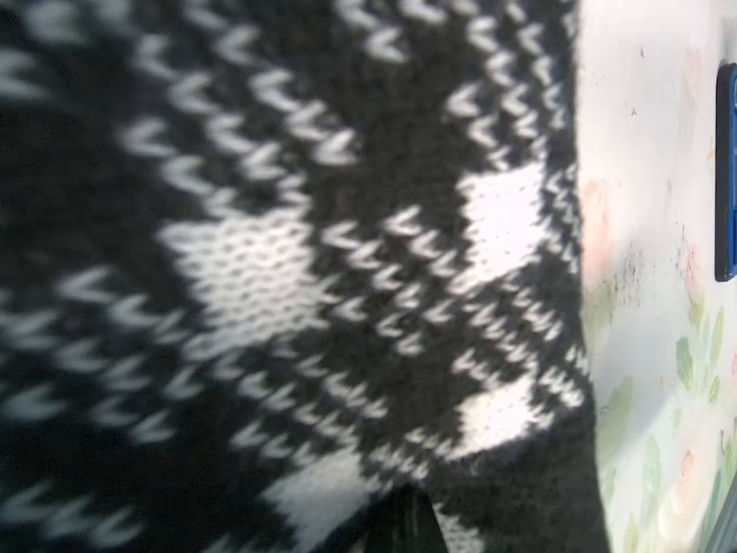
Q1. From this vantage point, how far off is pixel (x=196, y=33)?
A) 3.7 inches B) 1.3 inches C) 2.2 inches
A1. C) 2.2 inches

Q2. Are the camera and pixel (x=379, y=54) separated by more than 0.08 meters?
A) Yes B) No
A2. B) No

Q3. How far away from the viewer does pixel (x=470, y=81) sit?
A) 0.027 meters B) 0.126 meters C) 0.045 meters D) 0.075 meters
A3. D) 0.075 meters

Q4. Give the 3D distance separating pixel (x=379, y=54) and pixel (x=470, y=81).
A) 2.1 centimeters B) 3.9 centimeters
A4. A) 2.1 centimeters

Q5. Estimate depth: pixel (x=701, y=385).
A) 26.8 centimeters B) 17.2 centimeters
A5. A) 26.8 centimeters

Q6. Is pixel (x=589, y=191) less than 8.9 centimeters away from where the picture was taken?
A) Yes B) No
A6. B) No

